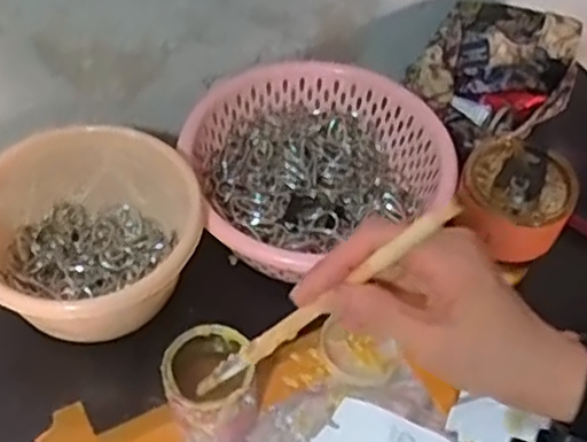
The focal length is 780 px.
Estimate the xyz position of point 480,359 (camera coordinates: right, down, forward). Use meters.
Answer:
(0.092, 0.068, 0.387)

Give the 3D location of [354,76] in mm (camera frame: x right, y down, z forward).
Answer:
(54, -128, 696)

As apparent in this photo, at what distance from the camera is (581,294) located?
0.696 meters

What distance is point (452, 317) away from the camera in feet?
1.260

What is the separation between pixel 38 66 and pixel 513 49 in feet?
1.332

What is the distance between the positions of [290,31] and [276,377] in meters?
0.306

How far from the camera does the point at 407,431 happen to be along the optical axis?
565mm

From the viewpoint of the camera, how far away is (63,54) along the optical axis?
1.994ft

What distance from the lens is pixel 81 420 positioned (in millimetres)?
572

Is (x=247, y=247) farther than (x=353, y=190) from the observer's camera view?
No

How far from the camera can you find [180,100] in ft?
2.289

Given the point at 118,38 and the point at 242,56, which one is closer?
the point at 118,38

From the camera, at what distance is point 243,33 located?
2.221 feet

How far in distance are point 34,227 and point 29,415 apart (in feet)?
0.597

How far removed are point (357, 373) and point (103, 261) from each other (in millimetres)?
221

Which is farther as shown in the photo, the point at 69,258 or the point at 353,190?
the point at 353,190

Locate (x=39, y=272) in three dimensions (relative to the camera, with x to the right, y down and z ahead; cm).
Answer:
(-20.0, 4.1, 60.6)

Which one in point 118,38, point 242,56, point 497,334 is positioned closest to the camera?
point 497,334

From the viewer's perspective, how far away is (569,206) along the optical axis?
1.947 feet

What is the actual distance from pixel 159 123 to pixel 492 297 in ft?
1.315

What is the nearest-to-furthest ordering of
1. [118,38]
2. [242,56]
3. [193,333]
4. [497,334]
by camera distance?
[497,334]
[193,333]
[118,38]
[242,56]

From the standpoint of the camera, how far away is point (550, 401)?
386 millimetres

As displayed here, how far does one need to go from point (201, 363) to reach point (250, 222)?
13.0 centimetres
